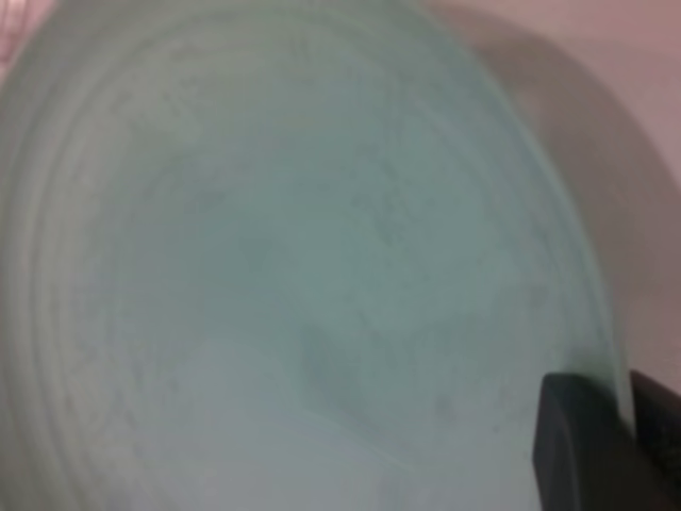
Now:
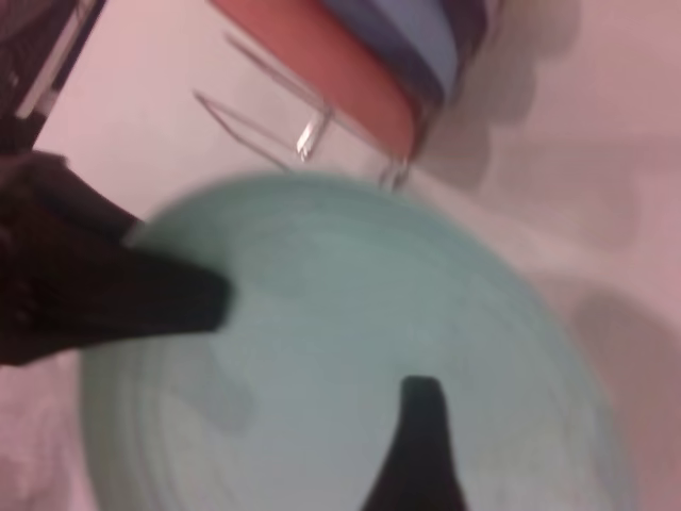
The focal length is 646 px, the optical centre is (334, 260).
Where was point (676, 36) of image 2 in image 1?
out of view
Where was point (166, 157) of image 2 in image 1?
out of view
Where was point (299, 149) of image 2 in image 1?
out of view
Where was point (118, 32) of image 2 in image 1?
out of view
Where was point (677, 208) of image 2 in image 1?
out of view
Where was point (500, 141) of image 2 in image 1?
out of view
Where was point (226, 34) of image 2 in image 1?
out of view
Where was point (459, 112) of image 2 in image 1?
out of view
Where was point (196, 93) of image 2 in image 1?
out of view
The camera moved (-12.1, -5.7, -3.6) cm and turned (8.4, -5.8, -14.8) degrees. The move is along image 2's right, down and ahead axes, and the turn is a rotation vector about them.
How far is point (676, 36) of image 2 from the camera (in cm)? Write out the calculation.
Match in image 1: out of view, so can't triangulate
Depth: about 30.2 cm
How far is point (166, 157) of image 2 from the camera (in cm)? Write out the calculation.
Match in image 1: out of view, so can't triangulate
Depth: about 57.4 cm
